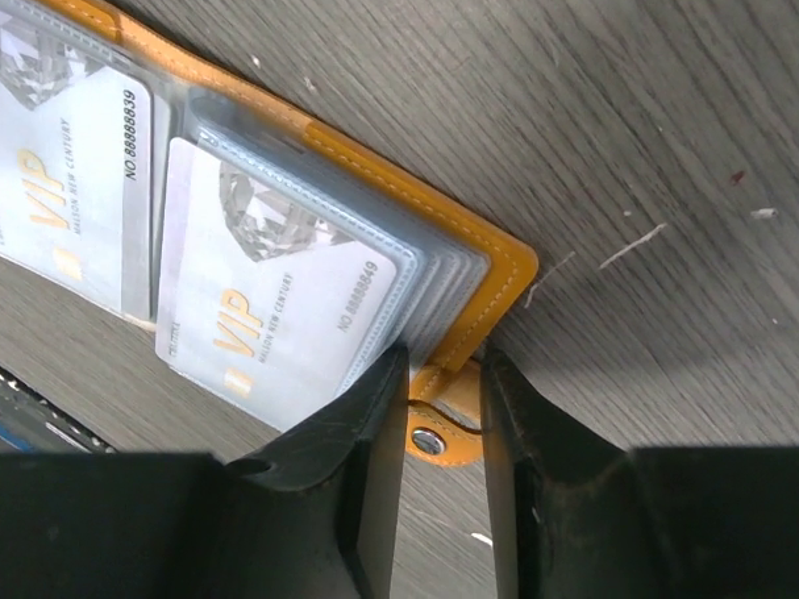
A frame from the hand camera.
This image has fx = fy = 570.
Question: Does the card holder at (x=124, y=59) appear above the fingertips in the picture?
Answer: Yes.

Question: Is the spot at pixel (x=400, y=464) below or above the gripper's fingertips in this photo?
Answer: Below.

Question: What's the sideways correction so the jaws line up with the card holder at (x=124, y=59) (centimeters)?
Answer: Left by 6.5 centimeters.

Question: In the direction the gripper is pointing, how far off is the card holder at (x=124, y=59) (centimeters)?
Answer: 3.0 centimeters.

